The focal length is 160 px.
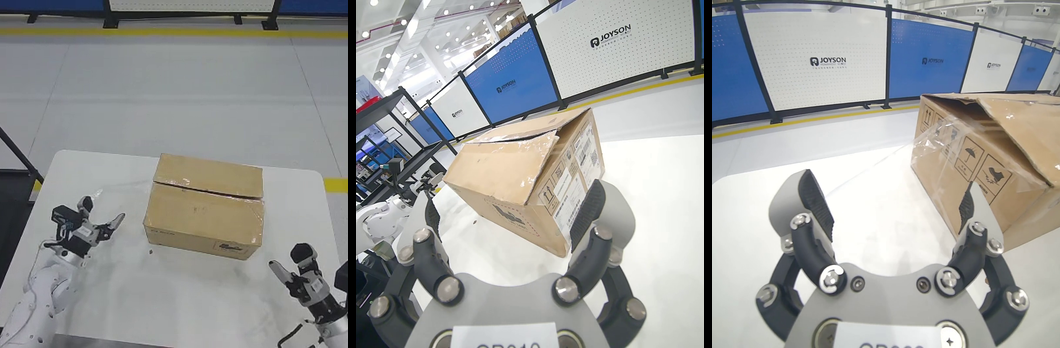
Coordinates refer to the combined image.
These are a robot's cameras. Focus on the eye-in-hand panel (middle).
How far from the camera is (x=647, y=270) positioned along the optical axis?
0.771 ft

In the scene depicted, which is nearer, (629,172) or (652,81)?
(629,172)

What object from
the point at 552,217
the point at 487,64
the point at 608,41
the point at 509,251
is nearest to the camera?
the point at 552,217

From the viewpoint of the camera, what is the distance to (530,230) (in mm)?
274

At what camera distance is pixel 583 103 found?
2.211 m

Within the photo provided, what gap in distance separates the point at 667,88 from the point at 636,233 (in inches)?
80.14

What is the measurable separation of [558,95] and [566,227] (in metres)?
2.411

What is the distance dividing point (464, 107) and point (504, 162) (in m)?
3.273

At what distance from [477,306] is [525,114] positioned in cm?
288.1

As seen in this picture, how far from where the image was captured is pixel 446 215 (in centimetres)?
56.8

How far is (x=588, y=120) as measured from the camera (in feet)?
0.995

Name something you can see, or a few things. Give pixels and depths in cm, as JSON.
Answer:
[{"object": "box", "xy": [506, 171], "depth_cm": 25.3}]

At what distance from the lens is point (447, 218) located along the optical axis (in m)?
0.549

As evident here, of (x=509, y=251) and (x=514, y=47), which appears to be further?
(x=514, y=47)

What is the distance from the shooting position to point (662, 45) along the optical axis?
63.29 inches

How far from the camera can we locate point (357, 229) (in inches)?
15.07

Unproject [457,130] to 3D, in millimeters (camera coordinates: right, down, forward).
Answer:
(-1742, -955, 3564)

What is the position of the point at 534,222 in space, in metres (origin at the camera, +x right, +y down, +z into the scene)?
(0.003, 0.074, 0.231)
